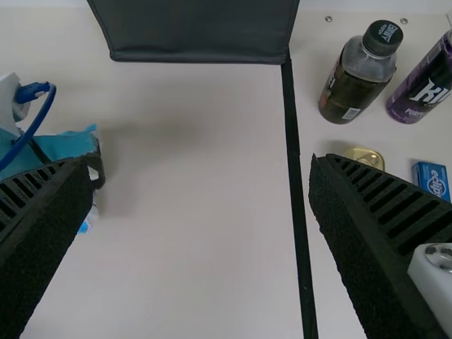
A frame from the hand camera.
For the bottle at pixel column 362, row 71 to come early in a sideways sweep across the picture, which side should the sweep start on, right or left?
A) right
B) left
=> A
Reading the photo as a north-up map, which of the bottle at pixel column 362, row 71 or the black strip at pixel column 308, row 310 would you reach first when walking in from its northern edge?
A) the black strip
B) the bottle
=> B
